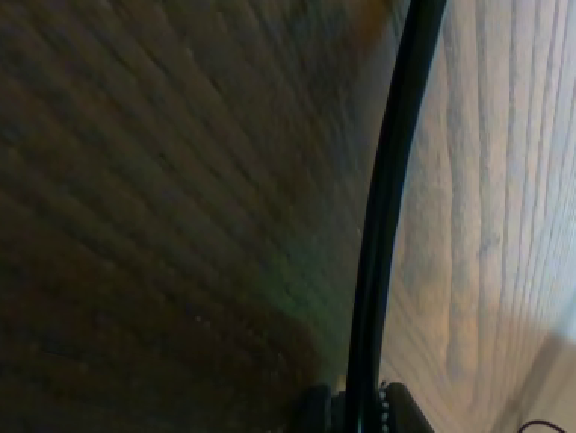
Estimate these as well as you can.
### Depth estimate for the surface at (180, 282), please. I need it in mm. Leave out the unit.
58

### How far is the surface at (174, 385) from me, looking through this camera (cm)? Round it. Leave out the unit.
6

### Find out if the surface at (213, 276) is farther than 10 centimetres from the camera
no

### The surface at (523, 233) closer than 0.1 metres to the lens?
no

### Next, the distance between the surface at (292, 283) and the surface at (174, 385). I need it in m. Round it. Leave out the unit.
0.02

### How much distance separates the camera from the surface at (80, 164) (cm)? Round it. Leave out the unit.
4

